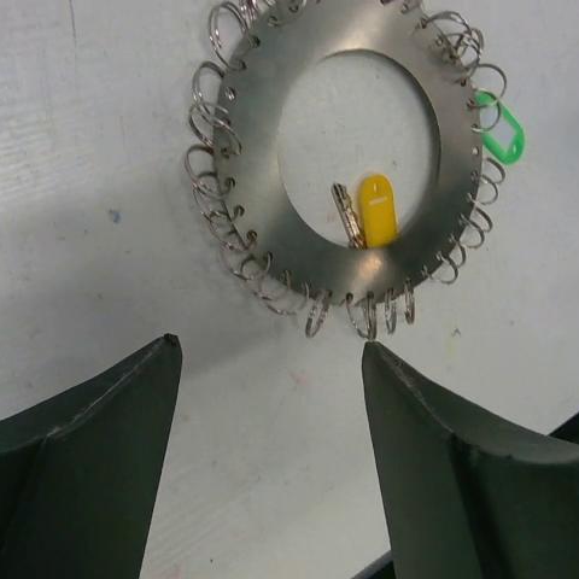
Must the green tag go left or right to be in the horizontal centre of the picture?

left

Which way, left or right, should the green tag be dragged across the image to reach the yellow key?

left

